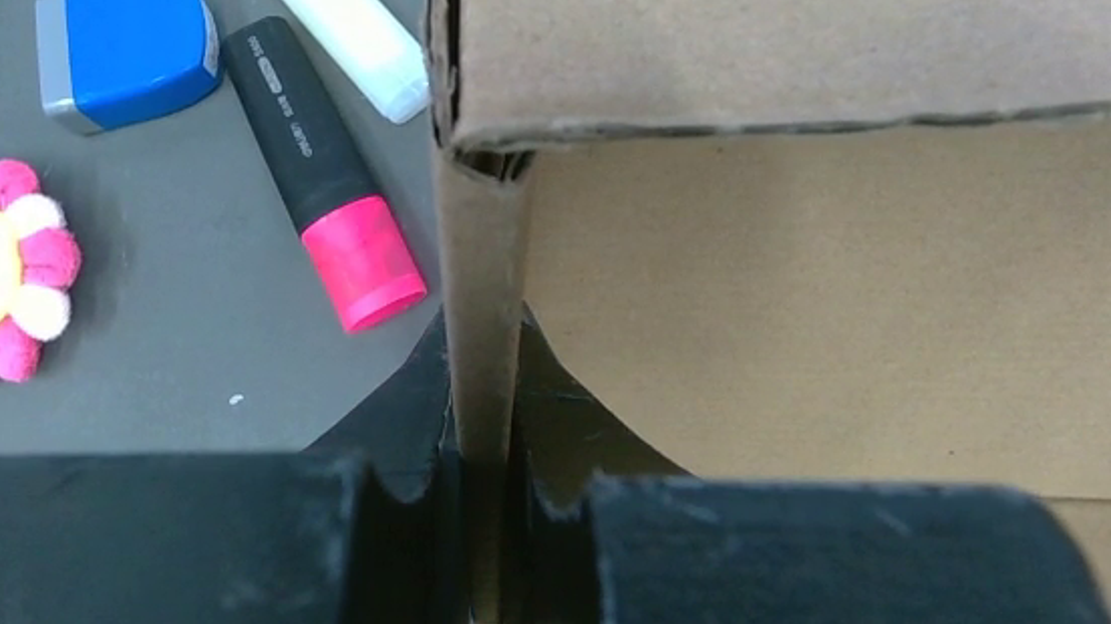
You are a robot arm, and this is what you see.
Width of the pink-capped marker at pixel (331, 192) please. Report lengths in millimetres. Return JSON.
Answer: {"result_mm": 26}
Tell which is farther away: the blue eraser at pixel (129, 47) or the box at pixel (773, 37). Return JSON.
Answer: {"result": "blue eraser"}
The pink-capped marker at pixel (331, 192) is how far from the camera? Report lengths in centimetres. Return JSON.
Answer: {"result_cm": 22.9}
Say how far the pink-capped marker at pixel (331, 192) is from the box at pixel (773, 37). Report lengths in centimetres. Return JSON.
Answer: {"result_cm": 17.8}
